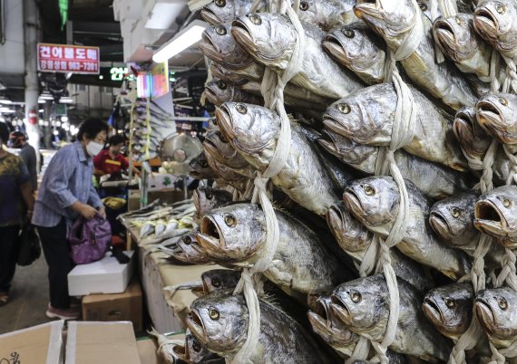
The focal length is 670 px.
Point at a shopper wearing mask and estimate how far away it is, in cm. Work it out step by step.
Location: (67, 207)
Endpoints: (49, 316), (85, 120)
Size in the image = √((85 - 49)² + (316 - 120)²) = 199 px
True size ≈ 140.3 cm
Distance = focal length × true size / size in the image = 670 × 140.3 / 199 = 472.4 cm
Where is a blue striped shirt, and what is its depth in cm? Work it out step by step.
Location: (65, 186)
Endpoints: (46, 225), (82, 146)
Size in the image = √((82 - 46)² + (225 - 146)²) = 87 px
True size ≈ 60.8 cm
Distance = focal length × true size / size in the image = 670 × 60.8 / 87 = 468.2 cm
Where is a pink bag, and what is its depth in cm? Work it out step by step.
Location: (89, 239)
Endpoints: (76, 263), (101, 217)
Size in the image = √((101 - 76)² + (263 - 217)²) = 52 px
True size ≈ 37.0 cm
Distance = focal length × true size / size in the image = 670 × 37.0 / 52 = 476.7 cm
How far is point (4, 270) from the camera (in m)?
5.486
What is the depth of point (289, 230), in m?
2.383
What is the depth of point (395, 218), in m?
2.356
